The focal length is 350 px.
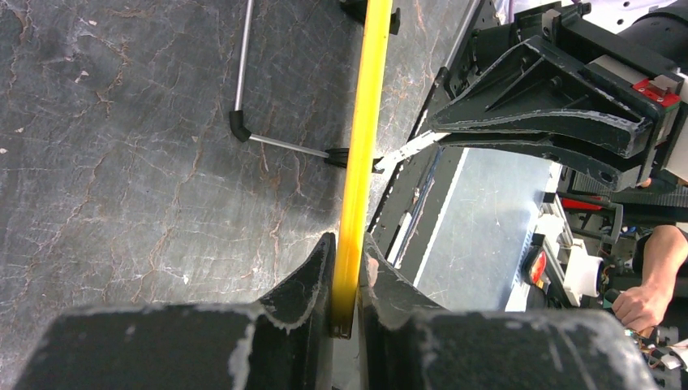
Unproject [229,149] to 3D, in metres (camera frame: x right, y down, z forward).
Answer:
(-0.096, -0.038, 0.279)

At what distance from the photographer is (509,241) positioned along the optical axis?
2.327ft

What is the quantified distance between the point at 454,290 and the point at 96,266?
484 millimetres

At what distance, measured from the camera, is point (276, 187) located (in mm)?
313

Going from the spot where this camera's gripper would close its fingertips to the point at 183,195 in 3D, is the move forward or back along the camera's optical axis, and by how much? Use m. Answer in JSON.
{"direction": "forward", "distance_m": 0.108}

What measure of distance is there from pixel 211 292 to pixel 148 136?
12.8 cm

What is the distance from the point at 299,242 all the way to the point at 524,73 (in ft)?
0.76

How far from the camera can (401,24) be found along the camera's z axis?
0.42 metres

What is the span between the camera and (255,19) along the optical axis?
28.6 cm

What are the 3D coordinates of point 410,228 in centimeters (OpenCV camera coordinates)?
(8.0, 4.3, 46.2)

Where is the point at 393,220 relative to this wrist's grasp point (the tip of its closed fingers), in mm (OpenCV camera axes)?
(55, 11, 287)

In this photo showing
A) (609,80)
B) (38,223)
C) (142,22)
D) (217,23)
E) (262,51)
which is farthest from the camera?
(262,51)

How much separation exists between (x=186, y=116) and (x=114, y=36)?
0.06 m

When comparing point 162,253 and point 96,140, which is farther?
point 162,253

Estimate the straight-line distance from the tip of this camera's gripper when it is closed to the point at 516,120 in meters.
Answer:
0.14

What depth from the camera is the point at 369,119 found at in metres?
0.09

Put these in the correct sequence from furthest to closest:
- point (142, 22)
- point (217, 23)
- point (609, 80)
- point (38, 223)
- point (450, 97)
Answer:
point (450, 97), point (217, 23), point (142, 22), point (38, 223), point (609, 80)

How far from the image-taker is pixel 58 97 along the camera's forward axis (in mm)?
203

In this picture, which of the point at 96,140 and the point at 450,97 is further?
the point at 450,97

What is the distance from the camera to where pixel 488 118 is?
226mm

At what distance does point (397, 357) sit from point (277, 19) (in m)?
0.32

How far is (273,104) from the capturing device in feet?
1.00

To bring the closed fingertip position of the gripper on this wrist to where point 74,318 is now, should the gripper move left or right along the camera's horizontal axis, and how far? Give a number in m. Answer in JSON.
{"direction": "left", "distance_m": 0.027}

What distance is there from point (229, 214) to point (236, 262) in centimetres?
4.2

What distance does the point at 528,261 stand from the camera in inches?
30.48

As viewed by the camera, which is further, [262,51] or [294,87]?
[294,87]

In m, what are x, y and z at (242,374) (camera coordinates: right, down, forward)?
(-0.010, 0.016, 0.032)
